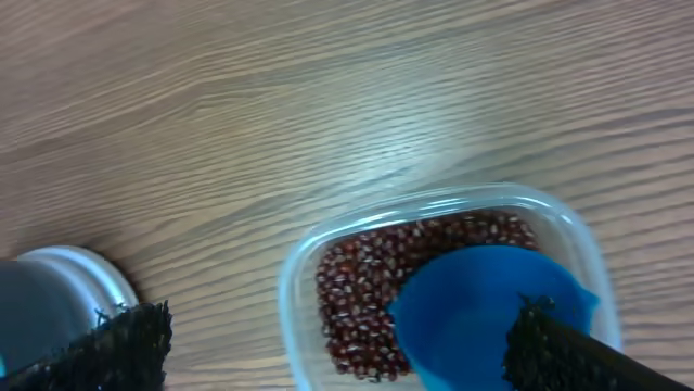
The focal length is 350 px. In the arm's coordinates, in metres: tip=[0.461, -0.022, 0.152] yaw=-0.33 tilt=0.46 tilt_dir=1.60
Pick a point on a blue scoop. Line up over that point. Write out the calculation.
Blue scoop: at (459, 303)
Going straight down, the gripper lands at: (378, 252)
Gap right in the image ≈ 0.042 m
Gap up in the image ≈ -0.018 m
Image right, in the arm's axes = (cos(yaw), sin(yaw)) = (cos(-0.33), sin(-0.33)) = (0.946, -0.324)
Image up, in the arm's axes = (-sin(yaw), cos(yaw)) = (0.324, 0.946)
Move = gap right × image right + gap up × image up = 0.042 × (0.946, -0.324) + (-0.018) × (0.324, 0.946) = (0.034, -0.031) m
New position = tip + move = (0.461, -0.022) + (0.034, -0.031) = (0.495, -0.053) m
Length of the move = √(0.034² + (-0.031)²) = 0.046 m
Lined up already (within 0.02 m)? 0.046 ≥ 0.02, so no
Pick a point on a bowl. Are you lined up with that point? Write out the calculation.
Bowl: at (567, 243)
Going straight down, the gripper lands at: (378, 252)
Gap right in the image ≈ 0.093 m
Gap up in the image ≈ 0.012 m
Image right, in the arm's axes = (cos(yaw), sin(yaw)) = (cos(-0.33), sin(-0.33)) = (0.946, -0.324)
Image up, in the arm's axes = (-sin(yaw), cos(yaw)) = (0.324, 0.946)
Move = gap right × image right + gap up × image up = 0.093 × (0.946, -0.324) + 0.012 × (0.324, 0.946) = (0.092, -0.019) m
New position = tip + move = (0.461, -0.022) + (0.092, -0.019) = (0.553, -0.041) m
Length of the move = √(0.092² + (-0.019)²) = 0.094 m
Lined up (within 0.02 m)? 0.094 ≥ 0.02, so no
